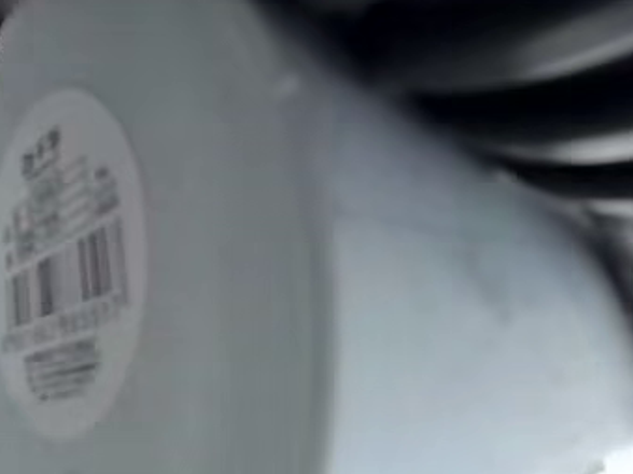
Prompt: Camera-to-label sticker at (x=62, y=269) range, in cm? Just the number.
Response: 6.9

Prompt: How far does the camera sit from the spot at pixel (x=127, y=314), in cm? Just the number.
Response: 6.3

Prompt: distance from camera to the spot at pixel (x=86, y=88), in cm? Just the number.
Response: 6.7

